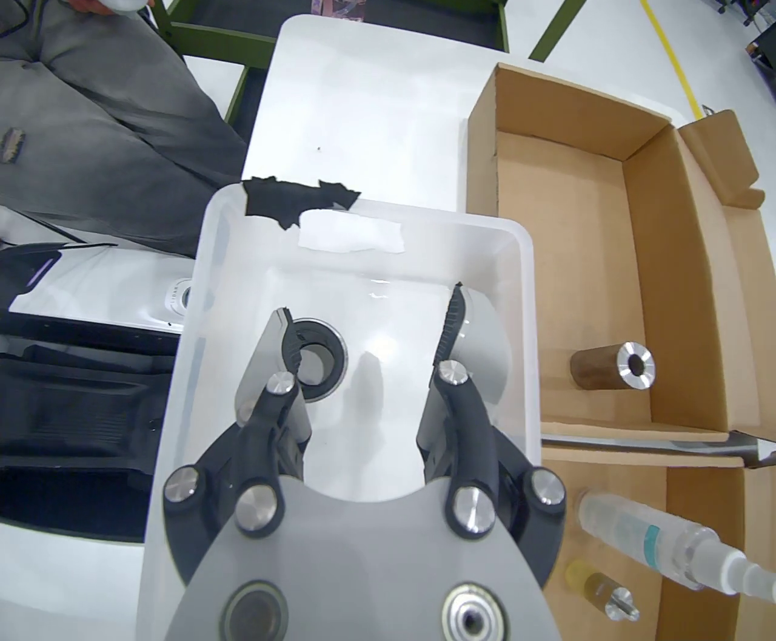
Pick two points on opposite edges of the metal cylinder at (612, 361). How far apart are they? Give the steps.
True size ≈ 3.8 cm
Endpoints: (612, 345), (612, 390)
Size in the image = 390 - 345 = 45 px
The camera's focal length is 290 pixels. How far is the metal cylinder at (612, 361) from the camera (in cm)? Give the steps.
Depth = focal length * true size / size in the image = 290 * 3.8 / 45 = 24.5 cm
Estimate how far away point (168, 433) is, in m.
0.134
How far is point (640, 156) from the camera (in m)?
0.312
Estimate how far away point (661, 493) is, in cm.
25.2
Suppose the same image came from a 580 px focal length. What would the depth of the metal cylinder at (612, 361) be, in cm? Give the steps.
Depth = focal length * true size / size in the image = 580 * 3.8 / 45 = 49.0 cm
